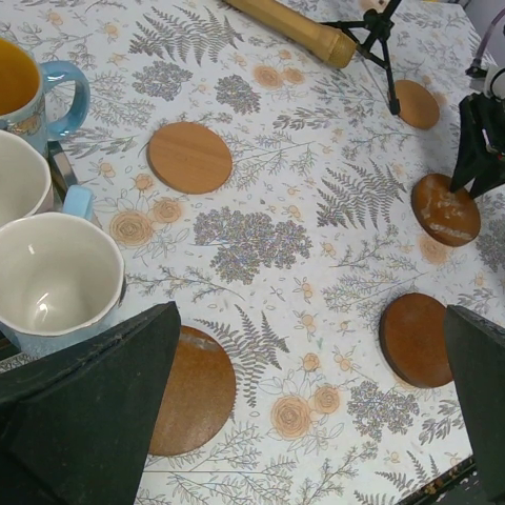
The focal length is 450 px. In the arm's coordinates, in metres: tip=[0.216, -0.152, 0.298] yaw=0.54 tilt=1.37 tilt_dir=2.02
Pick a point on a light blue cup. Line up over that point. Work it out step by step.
Light blue cup: pixel (48, 276)
Spot straight below the gripper: (178, 420)
Error right in the image ≈ -0.113 m
Error up in the image ≈ 0.083 m
Image right, in the arm's axes = (cos(yaw), sin(yaw)) = (cos(0.54), sin(0.54)) = (0.858, 0.514)
Image up, in the arm's axes = (-sin(yaw), cos(yaw)) = (-0.514, 0.858)
Move = error right × image right + error up × image up = -0.113 × (0.858, 0.514) + 0.083 × (-0.514, 0.858) = (-0.140, 0.013) m
New position = tip + move = (0.216, -0.152) + (-0.140, 0.013) = (0.076, -0.139) m
Distance to move = √((-0.140)² + 0.013²) = 0.141 m
Lined up before moving (within 0.02 m)? 0.141 ≥ 0.02, so no
